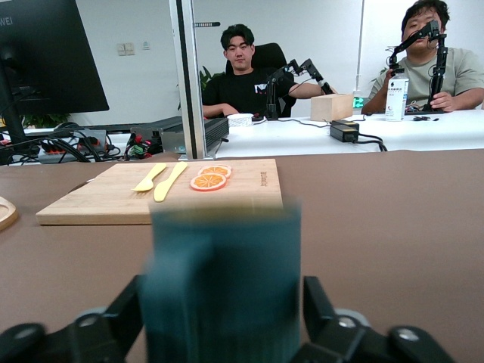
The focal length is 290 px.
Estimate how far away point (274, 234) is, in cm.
12.2
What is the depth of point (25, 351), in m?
0.092
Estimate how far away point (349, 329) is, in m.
0.104
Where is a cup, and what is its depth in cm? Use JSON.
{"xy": [219, 290], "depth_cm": 11.8}
